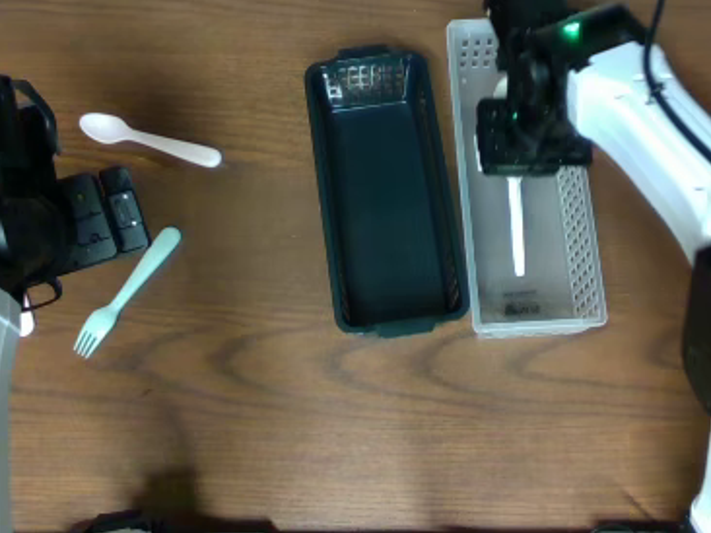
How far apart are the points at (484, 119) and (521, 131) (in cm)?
5.2
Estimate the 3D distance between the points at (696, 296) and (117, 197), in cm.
41.1
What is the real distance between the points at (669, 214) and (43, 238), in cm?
39.8
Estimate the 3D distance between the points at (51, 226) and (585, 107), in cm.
36.8
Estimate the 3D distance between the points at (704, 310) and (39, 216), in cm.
41.2
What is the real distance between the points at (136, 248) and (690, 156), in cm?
39.4
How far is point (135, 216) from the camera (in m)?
0.662
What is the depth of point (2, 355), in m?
0.464
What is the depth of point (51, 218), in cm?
59.1
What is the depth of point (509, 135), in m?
0.788
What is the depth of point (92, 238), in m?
0.640
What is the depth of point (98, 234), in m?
0.640
